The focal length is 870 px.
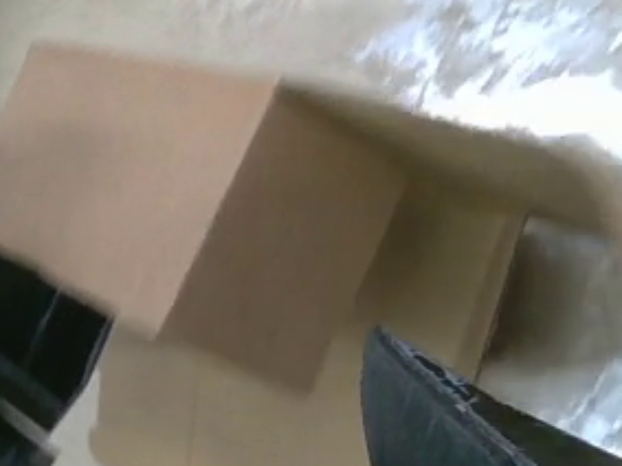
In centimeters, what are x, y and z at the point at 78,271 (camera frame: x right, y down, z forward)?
(-5.4, 0.9, 19.5)

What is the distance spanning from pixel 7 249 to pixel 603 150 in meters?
0.16

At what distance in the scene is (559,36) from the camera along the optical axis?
257 millimetres

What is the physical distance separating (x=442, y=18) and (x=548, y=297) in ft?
0.30

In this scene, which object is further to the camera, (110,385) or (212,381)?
(110,385)

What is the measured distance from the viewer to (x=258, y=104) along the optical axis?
0.18 m

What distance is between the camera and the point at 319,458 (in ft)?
1.00

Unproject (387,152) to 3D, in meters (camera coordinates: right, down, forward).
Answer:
(0.017, -0.018, 0.201)

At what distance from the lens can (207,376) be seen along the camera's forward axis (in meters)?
0.34

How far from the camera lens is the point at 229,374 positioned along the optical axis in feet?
1.08

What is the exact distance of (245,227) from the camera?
0.18m

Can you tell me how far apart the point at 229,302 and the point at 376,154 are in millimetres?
49

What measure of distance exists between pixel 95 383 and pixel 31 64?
182mm

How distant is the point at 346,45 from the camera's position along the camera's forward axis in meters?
0.30

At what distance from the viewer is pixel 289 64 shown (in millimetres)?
315

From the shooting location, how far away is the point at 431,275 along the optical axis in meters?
0.27

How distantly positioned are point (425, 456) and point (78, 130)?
138 mm

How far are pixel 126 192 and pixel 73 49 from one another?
5.9 centimetres

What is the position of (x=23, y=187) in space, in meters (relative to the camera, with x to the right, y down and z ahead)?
(-0.077, -0.012, 0.222)
